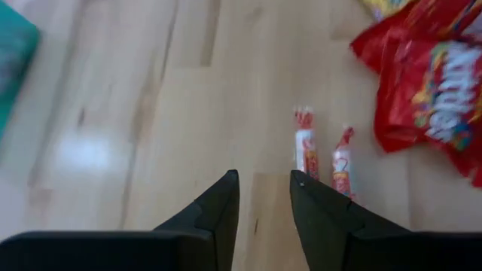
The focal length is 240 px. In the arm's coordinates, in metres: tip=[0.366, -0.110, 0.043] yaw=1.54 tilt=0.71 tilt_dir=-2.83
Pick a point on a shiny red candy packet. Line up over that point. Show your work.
Shiny red candy packet: at (429, 97)
Where the gripper would land: (280, 190)
Error right in the image ~ 0.081 m
Error up in the image ~ 0.041 m
Image right, in the arm's axes = (cos(yaw), sin(yaw)) = (cos(1.54), sin(1.54)) = (0.031, 1.000)
Image up, in the arm's axes = (-sin(yaw), cos(yaw)) = (-1.000, 0.031)
Move = error right * image right + error up * image up = 0.081 * (0.031, 1.000) + 0.041 * (-1.000, 0.031) = (-0.038, 0.082) m
New position = tip + move = (0.366, -0.110) + (-0.038, 0.082) = (0.328, -0.028) m
Distance to move = sqrt((-0.038)**2 + 0.082**2) = 0.090 m
Lined up already (within 0.02 m)? 0.090 >= 0.02, so no
